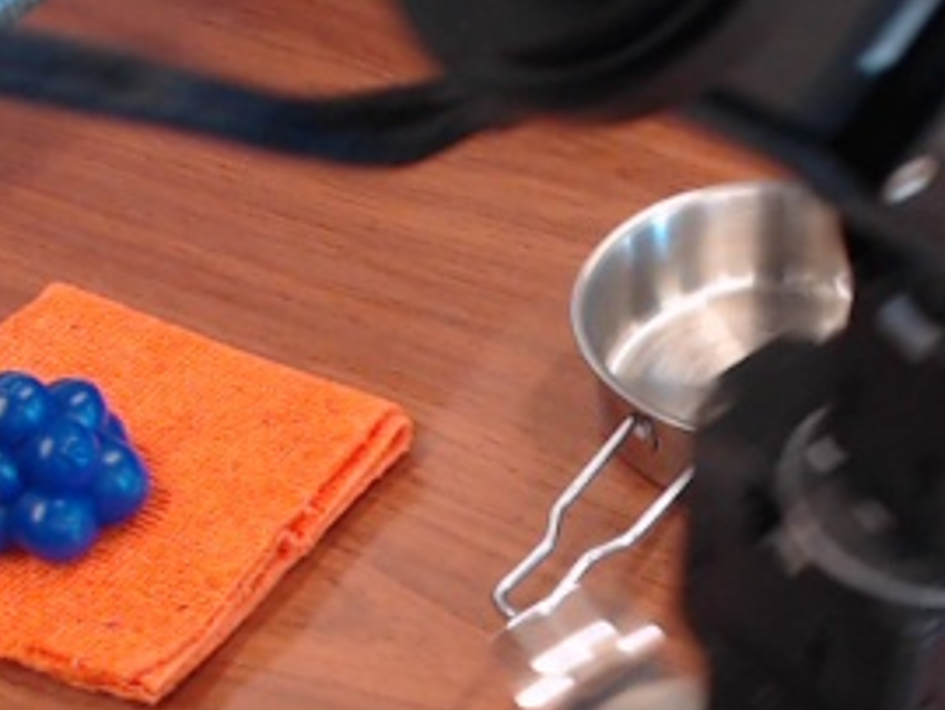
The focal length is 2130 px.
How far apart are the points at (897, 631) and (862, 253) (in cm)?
5.3
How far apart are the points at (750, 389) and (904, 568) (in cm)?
3.9
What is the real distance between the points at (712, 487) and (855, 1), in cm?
11.7
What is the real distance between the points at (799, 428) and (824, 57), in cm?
10.2
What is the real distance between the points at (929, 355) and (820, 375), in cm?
4.5
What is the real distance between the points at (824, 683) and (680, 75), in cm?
14.9
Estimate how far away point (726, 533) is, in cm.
30.4
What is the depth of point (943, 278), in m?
0.259
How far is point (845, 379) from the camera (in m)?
0.272
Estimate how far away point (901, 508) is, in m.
0.275
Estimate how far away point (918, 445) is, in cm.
26.6
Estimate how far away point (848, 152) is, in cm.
20.9
